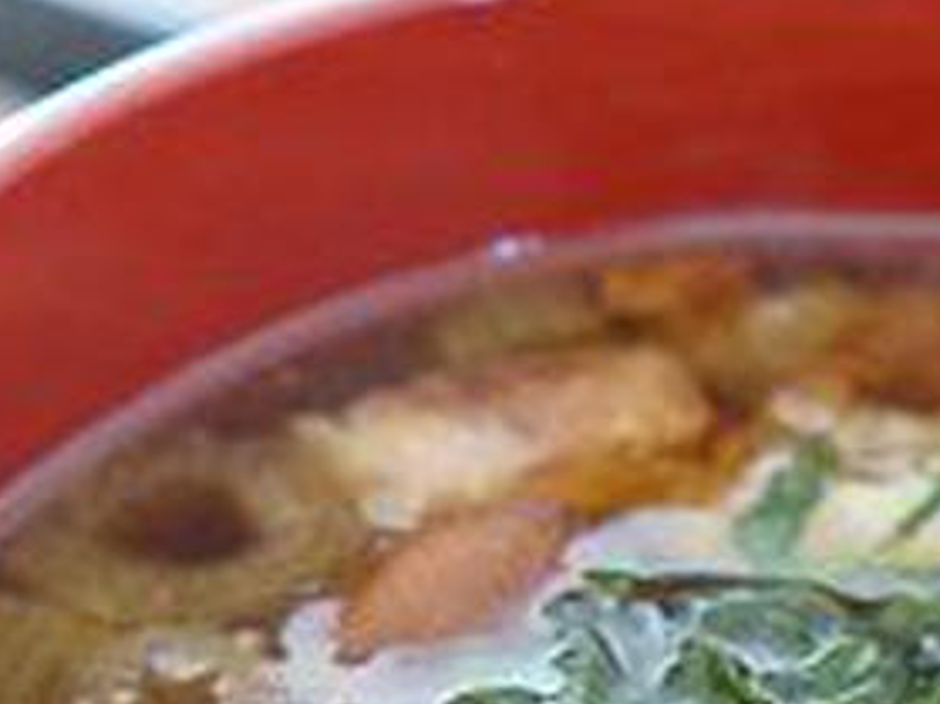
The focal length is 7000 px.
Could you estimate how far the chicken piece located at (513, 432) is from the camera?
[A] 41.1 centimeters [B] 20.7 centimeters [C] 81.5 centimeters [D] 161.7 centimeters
A
